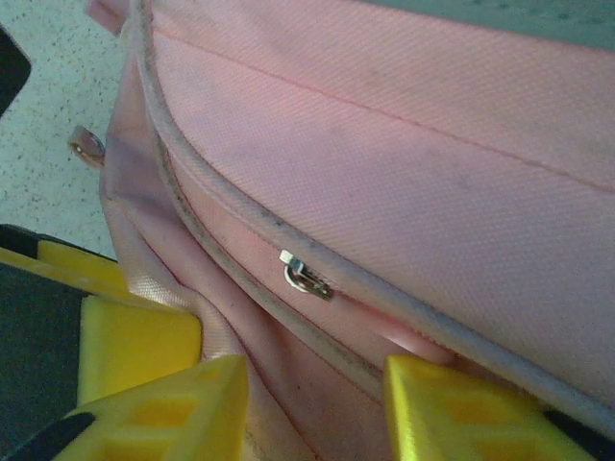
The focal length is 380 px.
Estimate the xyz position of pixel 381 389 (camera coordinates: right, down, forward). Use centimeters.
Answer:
(1.6, 3.5, 8.4)

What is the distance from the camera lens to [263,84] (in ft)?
0.27

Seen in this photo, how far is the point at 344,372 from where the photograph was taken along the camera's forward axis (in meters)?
0.09

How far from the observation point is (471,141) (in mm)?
62

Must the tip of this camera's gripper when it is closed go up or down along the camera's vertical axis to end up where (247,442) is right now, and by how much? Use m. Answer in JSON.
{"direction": "down", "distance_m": 0.021}

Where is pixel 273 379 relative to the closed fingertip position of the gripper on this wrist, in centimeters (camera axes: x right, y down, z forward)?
(-1.1, 0.5, 0.8)

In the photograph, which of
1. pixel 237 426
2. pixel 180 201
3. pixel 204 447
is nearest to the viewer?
pixel 204 447

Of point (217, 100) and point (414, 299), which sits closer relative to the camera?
point (414, 299)

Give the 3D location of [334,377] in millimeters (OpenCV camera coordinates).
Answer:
(6, 36, 94)

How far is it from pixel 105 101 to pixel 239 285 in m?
0.19

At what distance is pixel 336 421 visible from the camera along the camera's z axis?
0.09m

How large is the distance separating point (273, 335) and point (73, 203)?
0.19m

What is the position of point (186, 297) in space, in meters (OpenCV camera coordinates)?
(-0.036, 0.018, 0.109)

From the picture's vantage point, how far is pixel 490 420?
6.5 cm

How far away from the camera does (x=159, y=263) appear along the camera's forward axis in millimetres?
117

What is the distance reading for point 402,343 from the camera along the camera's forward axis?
0.258 feet

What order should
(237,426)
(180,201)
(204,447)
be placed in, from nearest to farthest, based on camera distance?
(204,447), (237,426), (180,201)

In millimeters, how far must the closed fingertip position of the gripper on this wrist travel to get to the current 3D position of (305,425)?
18

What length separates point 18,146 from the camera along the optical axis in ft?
0.85

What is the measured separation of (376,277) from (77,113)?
247mm

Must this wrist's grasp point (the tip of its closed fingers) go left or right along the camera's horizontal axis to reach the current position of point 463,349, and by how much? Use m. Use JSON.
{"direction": "right", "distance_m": 0.025}

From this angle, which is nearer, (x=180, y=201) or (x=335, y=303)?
(x=335, y=303)

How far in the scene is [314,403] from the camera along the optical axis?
0.319 feet

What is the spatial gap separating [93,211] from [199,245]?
14.4cm

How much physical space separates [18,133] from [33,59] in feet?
0.18

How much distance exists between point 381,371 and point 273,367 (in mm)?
31
